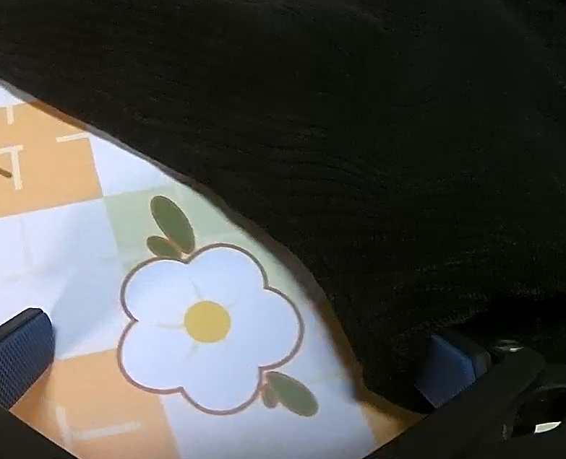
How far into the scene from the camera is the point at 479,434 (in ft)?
0.242

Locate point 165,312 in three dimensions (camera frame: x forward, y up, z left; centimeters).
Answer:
(17.3, -2.8, 3.8)

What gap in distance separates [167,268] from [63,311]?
0.039m

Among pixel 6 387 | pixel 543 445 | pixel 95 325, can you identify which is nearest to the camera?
pixel 543 445

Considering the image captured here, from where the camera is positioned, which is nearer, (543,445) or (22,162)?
(543,445)

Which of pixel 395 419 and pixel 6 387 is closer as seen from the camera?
pixel 6 387

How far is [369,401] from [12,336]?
11.0cm

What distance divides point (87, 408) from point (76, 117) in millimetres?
117

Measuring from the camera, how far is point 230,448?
0.501ft

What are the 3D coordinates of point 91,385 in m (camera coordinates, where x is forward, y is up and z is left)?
(0.154, -0.049, 0.058)

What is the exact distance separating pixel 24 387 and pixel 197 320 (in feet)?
0.204

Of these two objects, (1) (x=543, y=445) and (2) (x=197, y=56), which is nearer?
(1) (x=543, y=445)

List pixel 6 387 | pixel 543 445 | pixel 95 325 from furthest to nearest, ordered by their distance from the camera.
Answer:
pixel 95 325, pixel 6 387, pixel 543 445

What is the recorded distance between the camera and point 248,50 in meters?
0.182

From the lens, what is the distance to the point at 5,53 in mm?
200

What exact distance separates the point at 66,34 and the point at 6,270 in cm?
9.7

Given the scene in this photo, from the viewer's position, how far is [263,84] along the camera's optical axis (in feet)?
0.594

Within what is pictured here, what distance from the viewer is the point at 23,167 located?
0.630 feet

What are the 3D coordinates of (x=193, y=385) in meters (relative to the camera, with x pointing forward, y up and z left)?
(0.161, -0.049, 0.027)

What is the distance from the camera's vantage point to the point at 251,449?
0.154m

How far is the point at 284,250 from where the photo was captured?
192mm

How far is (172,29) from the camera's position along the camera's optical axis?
0.184 metres
